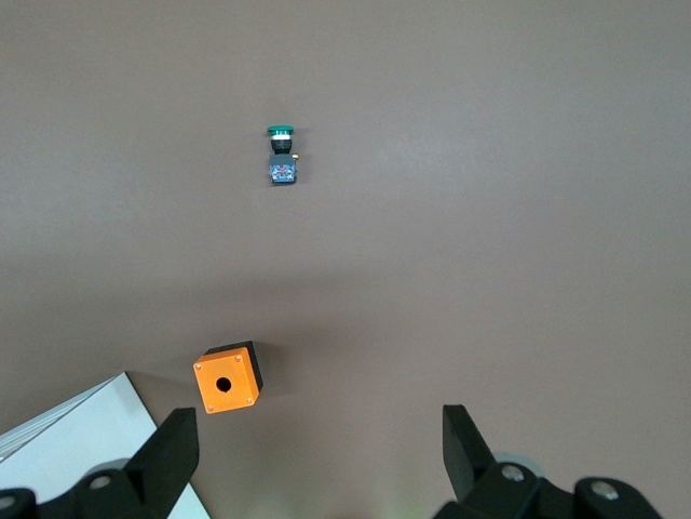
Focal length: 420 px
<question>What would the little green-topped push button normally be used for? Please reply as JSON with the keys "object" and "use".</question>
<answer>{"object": "push button", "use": "pressing to switch or start something electrical"}</answer>
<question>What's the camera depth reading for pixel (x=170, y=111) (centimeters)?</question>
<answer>Approximately 60.4 cm</answer>
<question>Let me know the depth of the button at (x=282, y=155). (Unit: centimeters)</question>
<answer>Approximately 58.4 cm</answer>
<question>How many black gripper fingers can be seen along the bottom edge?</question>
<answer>Two</answer>
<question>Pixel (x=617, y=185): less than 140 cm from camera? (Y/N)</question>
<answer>Y</answer>
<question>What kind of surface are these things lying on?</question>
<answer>A plain, smooth greyish-beige surface</answer>
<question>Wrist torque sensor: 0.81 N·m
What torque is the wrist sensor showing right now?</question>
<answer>0.81 N·m</answer>
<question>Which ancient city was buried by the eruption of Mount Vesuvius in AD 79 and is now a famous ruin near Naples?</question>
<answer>Pompeii</answer>
